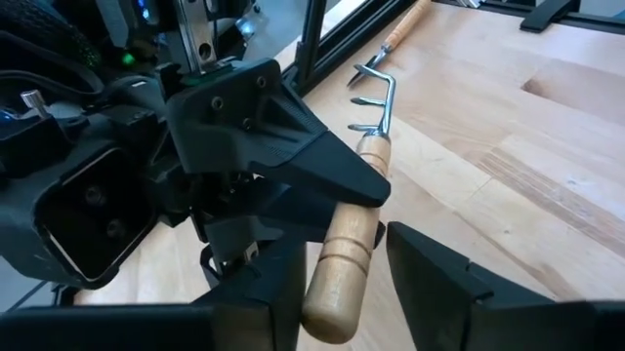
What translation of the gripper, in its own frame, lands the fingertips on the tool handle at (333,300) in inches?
left 0.2 in, down 0.1 in, back 1.2 in
